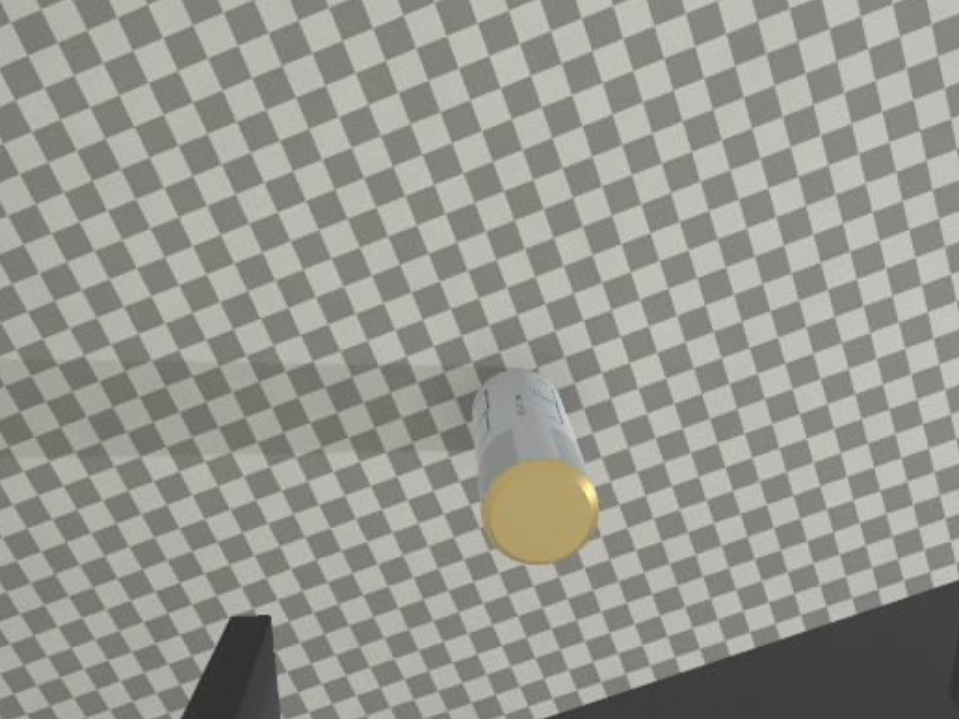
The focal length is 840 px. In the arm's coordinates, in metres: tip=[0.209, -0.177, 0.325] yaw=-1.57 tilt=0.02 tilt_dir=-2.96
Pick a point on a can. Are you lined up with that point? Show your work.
Can: at (530, 470)
Going straight down, the gripper lands at: (489, 240)
Error right in the image ≈ 0.011 m
Error up in the image ≈ -0.079 m
Image right, in the arm's axes = (cos(yaw), sin(yaw)) = (cos(-1.57), sin(-1.57)) = (0.001, -1.000)
Image up, in the arm's axes = (-sin(yaw), cos(yaw)) = (1.000, 0.001)
Move = error right × image right + error up × image up = 0.011 × (0.001, -1.000) + (-0.079) × (1.000, 0.001) = (-0.079, -0.011) m
New position = tip + move = (0.209, -0.177) + (-0.079, -0.011) = (0.130, -0.188) m
Length of the move = √((-0.079)² + (-0.011)²) = 0.080 m
Lined up (within 0.02 m)? 0.080 ≥ 0.02, so no
